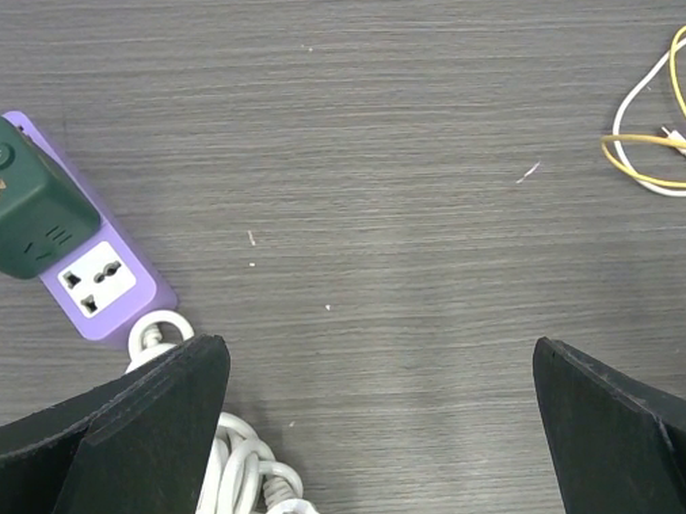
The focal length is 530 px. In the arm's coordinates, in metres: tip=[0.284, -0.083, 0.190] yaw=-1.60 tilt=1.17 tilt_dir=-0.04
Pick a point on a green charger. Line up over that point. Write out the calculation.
Green charger: pixel (25, 216)
Where the gripper would land: (376, 401)
Offset right in the picture ≈ -0.170 m
Offset up in the picture ≈ 0.080 m
Picture right, in the arm's axes = (cos(yaw), sin(yaw)) = (cos(-1.60), sin(-1.60)) = (-0.029, -1.000)
Picture up, in the arm's axes = (-sin(yaw), cos(yaw)) = (1.000, -0.029)
Move = offset right · picture right + offset up · picture up = -0.170 · (-0.029, -1.000) + 0.080 · (1.000, -0.029) = (0.085, 0.168) m
Goal = tip + move = (0.284, -0.083) + (0.085, 0.168) = (0.369, 0.085) m
Length of the move = √(0.085² + 0.168²) = 0.188 m
Lined up already (within 0.02 m)? 0.188 ≥ 0.02, so no
